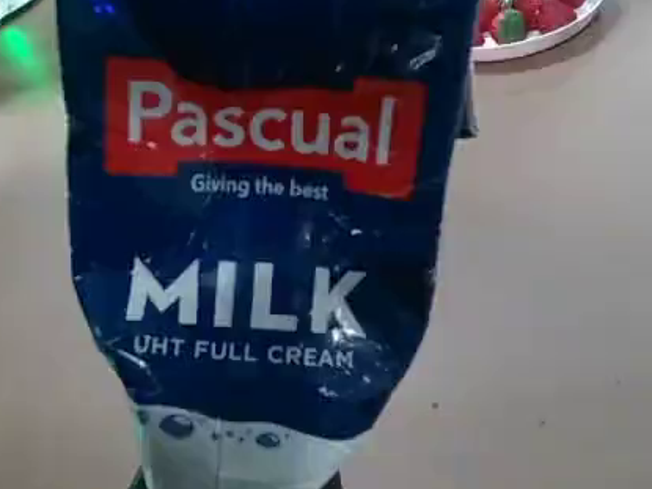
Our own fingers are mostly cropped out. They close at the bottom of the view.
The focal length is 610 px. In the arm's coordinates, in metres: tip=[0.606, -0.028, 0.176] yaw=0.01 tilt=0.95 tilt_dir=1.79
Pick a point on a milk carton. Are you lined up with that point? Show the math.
Milk carton: pixel (264, 205)
Where the gripper would land if lowered straight down: below the picture
Error right in the picture ≈ 0.033 m
Error up in the picture ≈ -0.008 m (measured in the arm's xy plane; from this camera angle, the point appears above the landing spot)
Picture right, in the arm's axes = (cos(yaw), sin(yaw)) = (cos(0.01), sin(0.01)) = (1.000, 0.010)
Picture up, in the arm's axes = (-sin(yaw), cos(yaw)) = (-0.010, 1.000)
Move = error right × picture right + error up × picture up = 0.033 × (1.000, 0.010) + (-0.008) × (-0.010, 1.000) = (0.033, -0.008) m
New position = tip + move = (0.606, -0.028) + (0.033, -0.008) = (0.639, -0.036) m
Length of the move = √(0.033² + (-0.008)²) = 0.034 m
Lined up (within 0.02 m)? 0.034 ≥ 0.02, so no
